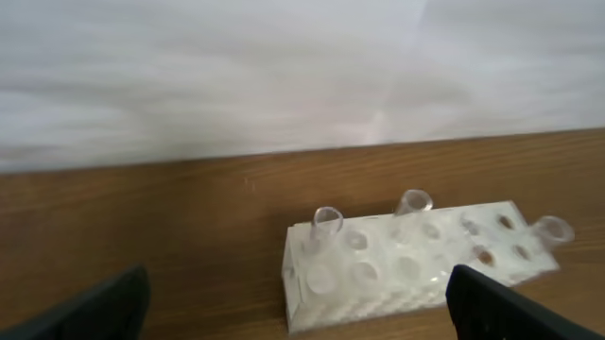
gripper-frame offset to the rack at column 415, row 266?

Right by 7.6 cm; down by 7.2 cm; forward by 8.4 cm

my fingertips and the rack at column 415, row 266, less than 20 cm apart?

Yep

